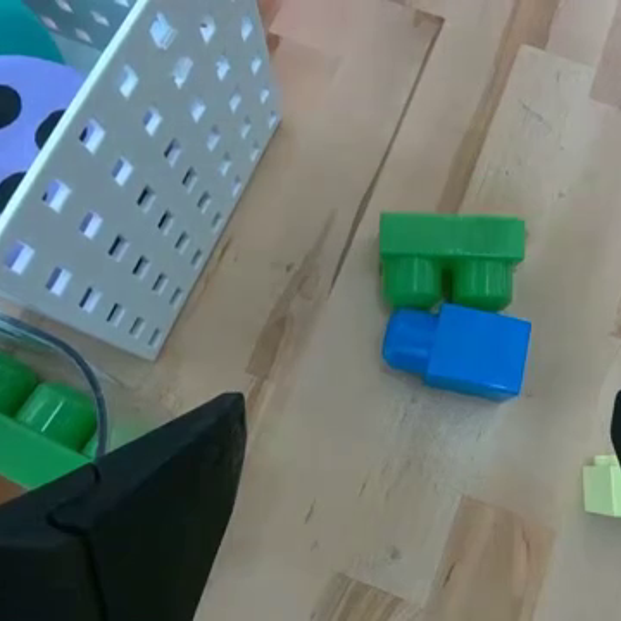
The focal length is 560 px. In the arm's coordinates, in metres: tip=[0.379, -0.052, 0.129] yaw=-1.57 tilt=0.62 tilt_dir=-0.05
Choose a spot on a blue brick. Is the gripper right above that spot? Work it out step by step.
Blue brick: at (459, 351)
Going straight down, the gripper lands at: (397, 445)
Gap right in the image ~ 0.024 m
Gap up in the image ~ 0.037 m
Image right, in the arm's axes = (cos(yaw), sin(yaw)) = (cos(-1.57), sin(-1.57)) = (0.001, -1.000)
Image up, in the arm's axes = (-sin(yaw), cos(yaw)) = (1.000, 0.001)
Move = gap right * image right + gap up * image up = 0.024 * (0.001, -1.000) + 0.037 * (1.000, 0.001) = (0.037, -0.024) m
New position = tip + move = (0.379, -0.052) + (0.037, -0.024) = (0.416, -0.076) m
Distance to move = sqrt(0.037**2 + (-0.024)**2) = 0.044 m
Lined up (within 0.02 m)? 0.044 >= 0.02, so no
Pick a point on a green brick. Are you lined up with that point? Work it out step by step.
Green brick: at (452, 250)
Going straight down, the gripper lands at: (397, 445)
Gap right in the image ~ 0.023 m
Gap up in the image ~ 0.080 m
Image right, in the arm's axes = (cos(yaw), sin(yaw)) = (cos(-1.57), sin(-1.57)) = (0.001, -1.000)
Image up, in the arm's axes = (-sin(yaw), cos(yaw)) = (1.000, 0.001)
Move = gap right * image right + gap up * image up = 0.023 * (0.001, -1.000) + 0.080 * (1.000, 0.001) = (0.080, -0.023) m
New position = tip + move = (0.379, -0.052) + (0.080, -0.023) = (0.459, -0.075) m
Distance to move = sqrt(0.080**2 + (-0.023)**2) = 0.083 m
Lined up (within 0.02 m)? 0.083 >= 0.02, so no
